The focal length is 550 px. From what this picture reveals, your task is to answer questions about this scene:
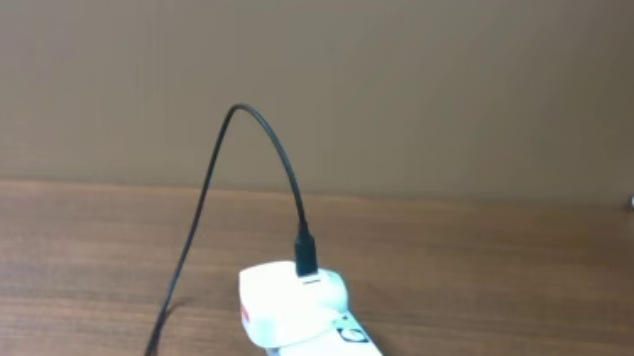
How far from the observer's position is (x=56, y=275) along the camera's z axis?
18.78 inches

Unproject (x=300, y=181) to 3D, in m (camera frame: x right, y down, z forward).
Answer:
(-0.019, 0.005, 0.656)

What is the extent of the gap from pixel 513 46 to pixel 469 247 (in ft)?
0.73

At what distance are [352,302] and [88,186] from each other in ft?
1.24

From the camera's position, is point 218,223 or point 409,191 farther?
point 409,191

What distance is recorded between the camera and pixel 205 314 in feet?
1.40

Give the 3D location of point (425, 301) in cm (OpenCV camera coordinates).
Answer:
(9.0, 10.2, 44.6)

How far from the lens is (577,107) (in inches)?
23.59

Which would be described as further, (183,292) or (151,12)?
(151,12)

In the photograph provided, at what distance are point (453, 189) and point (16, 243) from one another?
467 mm

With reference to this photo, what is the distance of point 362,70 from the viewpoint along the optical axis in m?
0.60

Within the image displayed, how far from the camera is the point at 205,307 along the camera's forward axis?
1.421 feet

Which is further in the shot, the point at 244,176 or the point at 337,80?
the point at 244,176

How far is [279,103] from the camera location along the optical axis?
2.041 feet

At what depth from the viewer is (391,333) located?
40.5 cm

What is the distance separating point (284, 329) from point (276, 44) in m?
0.35

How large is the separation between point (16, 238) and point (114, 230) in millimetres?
90

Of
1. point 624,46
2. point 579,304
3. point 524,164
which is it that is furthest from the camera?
point 524,164

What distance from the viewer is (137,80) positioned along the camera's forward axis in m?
0.62

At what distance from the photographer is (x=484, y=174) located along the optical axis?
2.090ft

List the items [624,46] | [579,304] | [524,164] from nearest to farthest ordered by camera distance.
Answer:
1. [579,304]
2. [624,46]
3. [524,164]

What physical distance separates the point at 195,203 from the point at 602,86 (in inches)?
18.34

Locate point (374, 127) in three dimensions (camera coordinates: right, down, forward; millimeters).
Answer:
(66, -57, 625)
